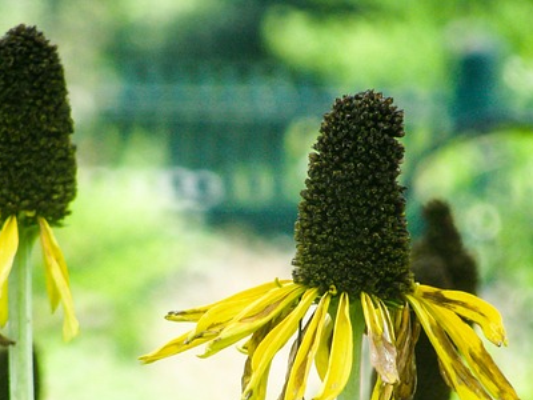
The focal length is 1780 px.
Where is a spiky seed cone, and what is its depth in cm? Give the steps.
Position in the image: (355, 203)
Endpoints: (349, 294), (360, 94)
Span in the image = √((360 − 349)² + (294 − 94)²) = 200 px
Actual span ≈ 5.0 cm
Depth = focal length × actual span ÷ span in the image = 1780 × 5.0 ÷ 200 = 44.5 cm
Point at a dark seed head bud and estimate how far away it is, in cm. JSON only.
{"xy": [445, 275], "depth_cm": 52.5}
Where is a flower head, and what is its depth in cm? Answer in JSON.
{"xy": [352, 288], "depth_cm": 43.9}
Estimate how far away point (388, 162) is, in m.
0.440
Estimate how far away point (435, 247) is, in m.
0.546
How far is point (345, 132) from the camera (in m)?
0.442
